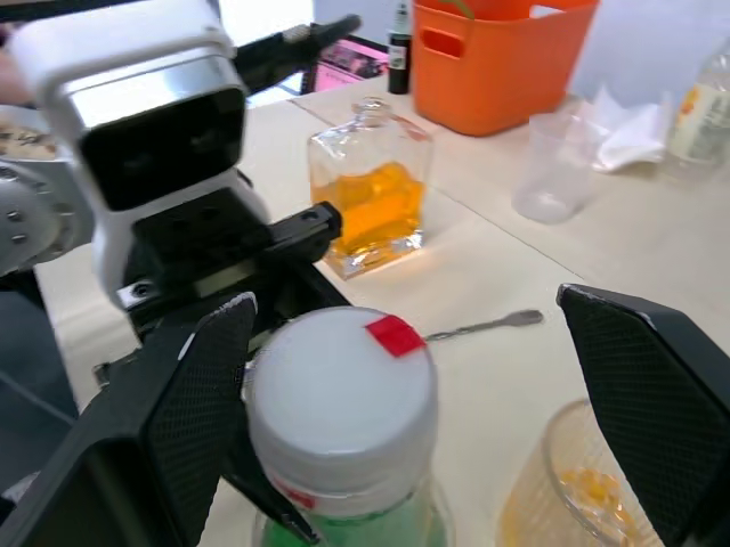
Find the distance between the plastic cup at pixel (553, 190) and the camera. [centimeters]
about 45.0 cm

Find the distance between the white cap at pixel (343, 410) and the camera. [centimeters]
about 7.7 cm

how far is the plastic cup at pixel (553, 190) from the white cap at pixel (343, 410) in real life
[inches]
about 17.1 in

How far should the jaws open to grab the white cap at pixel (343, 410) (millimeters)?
about 33 mm

